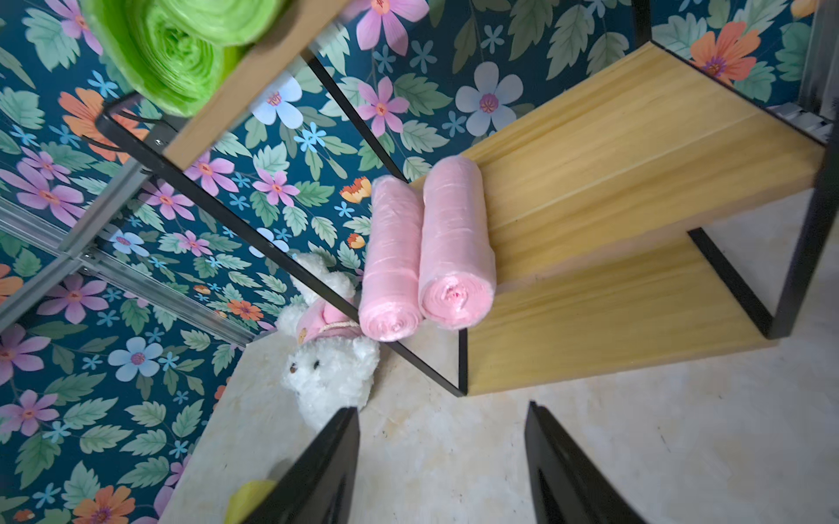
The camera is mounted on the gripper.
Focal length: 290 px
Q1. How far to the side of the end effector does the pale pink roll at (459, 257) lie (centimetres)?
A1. Right: 1.0 cm

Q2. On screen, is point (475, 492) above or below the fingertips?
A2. Below

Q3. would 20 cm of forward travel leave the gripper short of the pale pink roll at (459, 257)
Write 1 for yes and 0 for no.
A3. 0

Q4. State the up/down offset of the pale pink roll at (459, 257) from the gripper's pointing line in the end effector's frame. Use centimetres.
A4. Up: 0.9 cm

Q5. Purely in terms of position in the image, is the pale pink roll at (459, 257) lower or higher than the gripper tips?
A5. Higher

